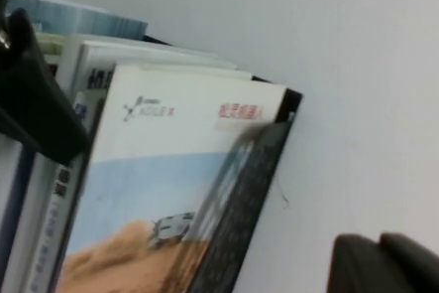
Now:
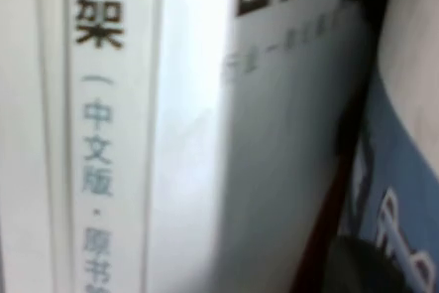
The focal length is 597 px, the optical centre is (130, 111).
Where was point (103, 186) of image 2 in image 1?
[48, 219]
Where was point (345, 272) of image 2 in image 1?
on the gripper
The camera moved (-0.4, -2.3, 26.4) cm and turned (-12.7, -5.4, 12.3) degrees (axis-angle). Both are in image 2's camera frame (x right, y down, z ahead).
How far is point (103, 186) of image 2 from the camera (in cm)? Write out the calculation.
Match in image 1: (48, 219)
Lens distortion: small
Corrected for the turn = (48, 219) rotated by (12.7, 5.4, -12.3) degrees = (116, 95)
Parallax in y = 95 - 186 = -91 px
Pixels from centre = 95 - 111 = -16 px
Depth = (focal length × move down - pixels from centre × move ahead) / parallax = (597 × (-2.3) - (-16) × 26.4) / (-91) = (-1373.1 - (-422.4)) / (-91) = -950.7 / (-91) = 10.4 cm
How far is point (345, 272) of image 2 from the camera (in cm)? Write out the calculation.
Match in image 1: it moves with the camera, so can't triangulate
Estimated depth ≈ 10.0 cm
